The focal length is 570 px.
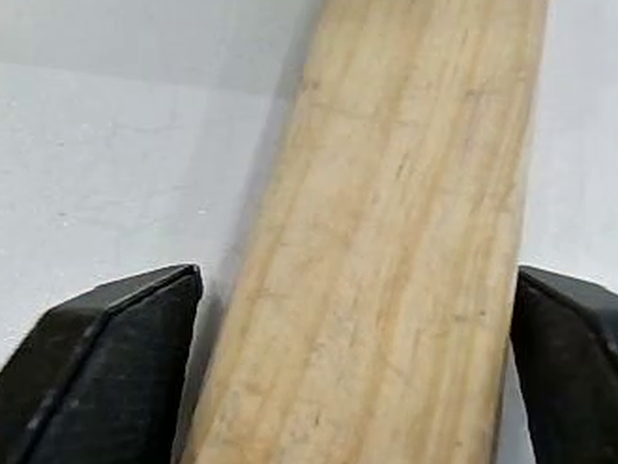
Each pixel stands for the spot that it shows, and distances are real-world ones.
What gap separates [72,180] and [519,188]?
0.085 meters

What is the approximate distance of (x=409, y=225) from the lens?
3.38 inches

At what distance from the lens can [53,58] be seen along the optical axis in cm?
12.7

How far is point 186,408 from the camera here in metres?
0.098

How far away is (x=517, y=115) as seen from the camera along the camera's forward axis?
93mm

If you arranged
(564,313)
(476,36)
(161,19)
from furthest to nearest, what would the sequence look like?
(161,19)
(476,36)
(564,313)

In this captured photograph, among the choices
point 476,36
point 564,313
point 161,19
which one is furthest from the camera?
point 161,19

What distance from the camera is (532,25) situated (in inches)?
3.94

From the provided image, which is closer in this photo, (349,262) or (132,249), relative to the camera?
(349,262)

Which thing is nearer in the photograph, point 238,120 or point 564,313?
point 564,313

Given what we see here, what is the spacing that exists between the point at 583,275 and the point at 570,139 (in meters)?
0.028

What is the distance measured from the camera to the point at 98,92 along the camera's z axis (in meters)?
0.124

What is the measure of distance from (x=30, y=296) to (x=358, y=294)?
0.063 metres

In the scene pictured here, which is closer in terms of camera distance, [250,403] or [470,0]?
[250,403]

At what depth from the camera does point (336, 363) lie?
0.078 meters

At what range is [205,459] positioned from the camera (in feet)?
0.253

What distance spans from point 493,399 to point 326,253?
0.032 meters

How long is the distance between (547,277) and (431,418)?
0.030m

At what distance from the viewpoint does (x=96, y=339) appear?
6.8 cm

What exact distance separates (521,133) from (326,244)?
3.8 centimetres

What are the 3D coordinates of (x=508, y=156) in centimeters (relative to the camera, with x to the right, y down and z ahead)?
(3.2, -1.2, 9.0)

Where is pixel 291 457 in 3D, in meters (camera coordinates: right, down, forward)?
(-0.002, 0.030, 0.074)

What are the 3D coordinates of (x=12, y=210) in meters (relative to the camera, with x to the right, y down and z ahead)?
(-0.056, -0.004, 0.114)
